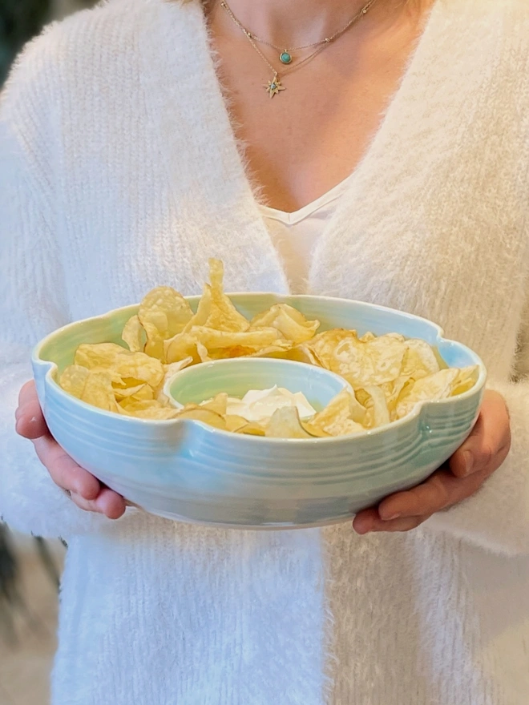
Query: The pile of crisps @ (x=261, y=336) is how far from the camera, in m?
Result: About 0.864 m.
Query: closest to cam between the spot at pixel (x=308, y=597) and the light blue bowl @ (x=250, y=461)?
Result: The light blue bowl @ (x=250, y=461), by the look of it.
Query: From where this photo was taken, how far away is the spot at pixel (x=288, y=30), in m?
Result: About 1.128 m.
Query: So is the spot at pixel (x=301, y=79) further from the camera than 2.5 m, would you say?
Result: No.
